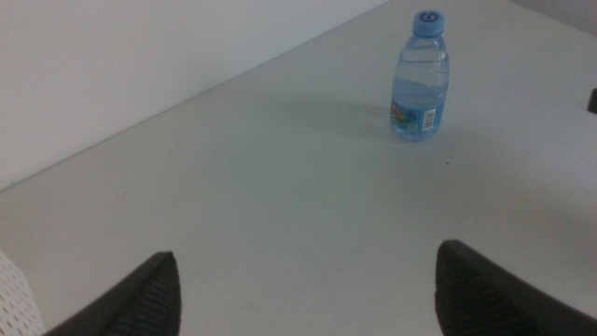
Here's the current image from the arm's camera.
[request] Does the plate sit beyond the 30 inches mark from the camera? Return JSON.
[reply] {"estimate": null}
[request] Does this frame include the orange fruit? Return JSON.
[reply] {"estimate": false}
